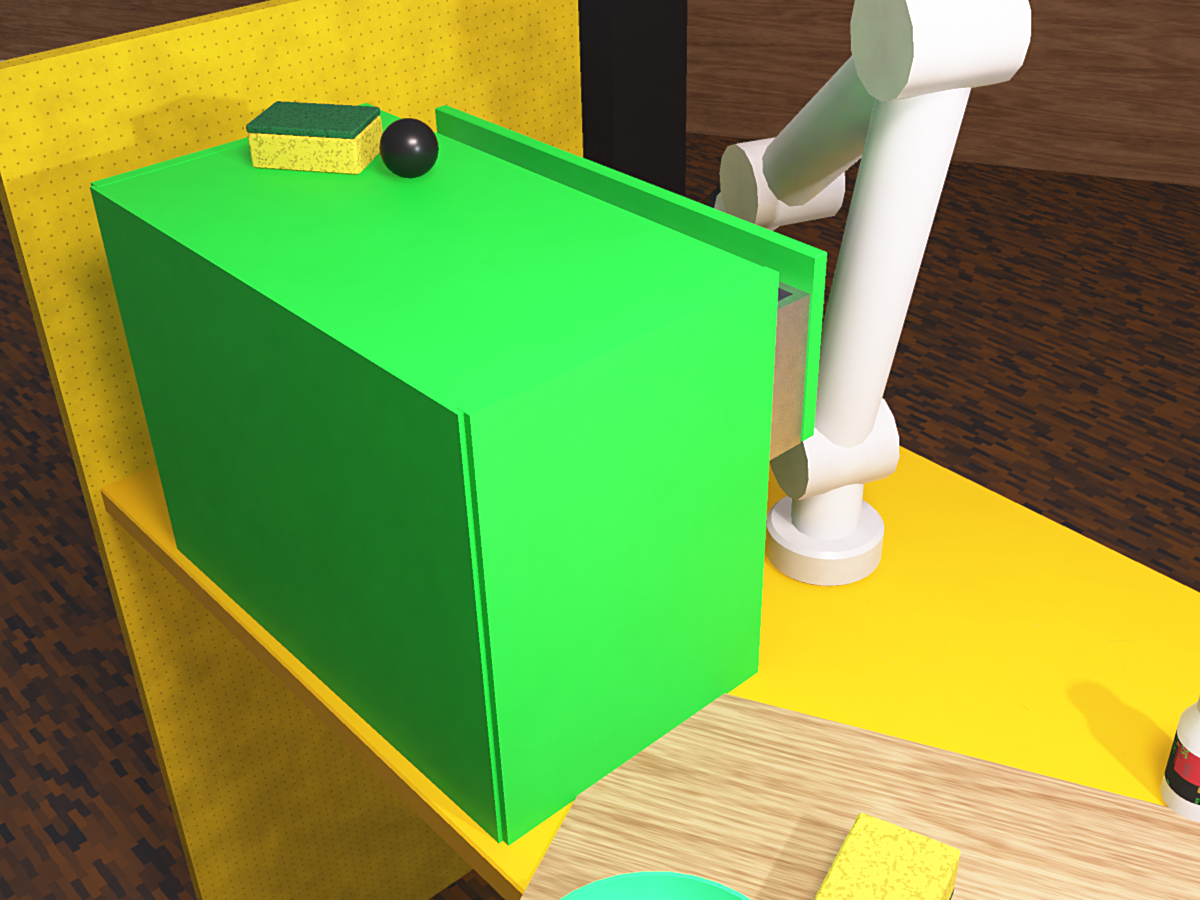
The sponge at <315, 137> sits 1000 mm from the camera.
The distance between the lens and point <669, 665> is 949 mm.
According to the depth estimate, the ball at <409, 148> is 973 mm from the camera.
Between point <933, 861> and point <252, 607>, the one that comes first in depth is point <933, 861>.
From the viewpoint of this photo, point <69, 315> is 1179 mm away.
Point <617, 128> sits 3191 mm from the camera.
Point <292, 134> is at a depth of 1001 mm.
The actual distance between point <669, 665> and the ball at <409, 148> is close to 408 mm.
